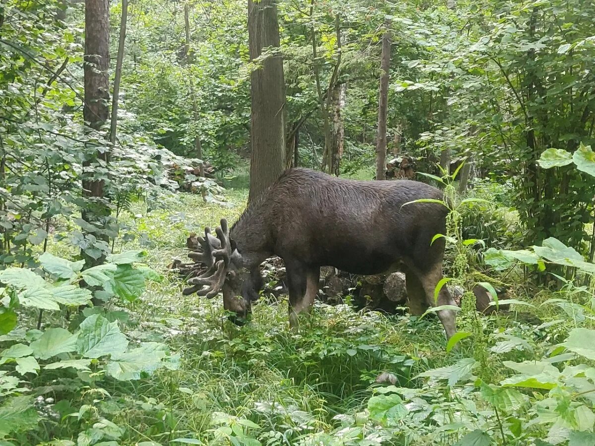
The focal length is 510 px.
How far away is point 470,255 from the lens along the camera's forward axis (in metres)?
7.32

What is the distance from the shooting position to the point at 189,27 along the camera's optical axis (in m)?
15.8

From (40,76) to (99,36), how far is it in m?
0.69

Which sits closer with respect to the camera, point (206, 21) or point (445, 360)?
point (445, 360)

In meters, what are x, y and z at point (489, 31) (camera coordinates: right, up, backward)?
(2.63, 2.63, -7.04)

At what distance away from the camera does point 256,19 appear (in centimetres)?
870

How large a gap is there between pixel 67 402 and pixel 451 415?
217 centimetres

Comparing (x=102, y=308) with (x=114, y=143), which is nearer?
(x=102, y=308)

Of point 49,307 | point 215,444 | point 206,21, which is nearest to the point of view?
point 49,307

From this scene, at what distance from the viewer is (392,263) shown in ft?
18.6

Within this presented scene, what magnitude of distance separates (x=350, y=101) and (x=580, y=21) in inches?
374

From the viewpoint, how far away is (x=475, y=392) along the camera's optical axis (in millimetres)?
2898

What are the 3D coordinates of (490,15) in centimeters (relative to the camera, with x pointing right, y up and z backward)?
(271, 292, -719)

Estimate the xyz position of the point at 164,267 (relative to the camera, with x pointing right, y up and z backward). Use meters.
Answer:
(-2.06, -0.69, -7.91)

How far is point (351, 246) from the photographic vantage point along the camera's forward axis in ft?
18.3

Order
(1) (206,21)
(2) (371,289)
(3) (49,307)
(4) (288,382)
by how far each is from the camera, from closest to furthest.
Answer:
(3) (49,307), (4) (288,382), (2) (371,289), (1) (206,21)

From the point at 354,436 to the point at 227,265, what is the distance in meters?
3.03

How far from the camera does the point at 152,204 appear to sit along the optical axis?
179 inches

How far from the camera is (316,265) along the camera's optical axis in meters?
5.79

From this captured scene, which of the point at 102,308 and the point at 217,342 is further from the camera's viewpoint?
the point at 217,342

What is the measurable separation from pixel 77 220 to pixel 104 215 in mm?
561

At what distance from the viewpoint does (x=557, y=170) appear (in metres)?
6.53

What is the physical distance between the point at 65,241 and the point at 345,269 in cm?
292
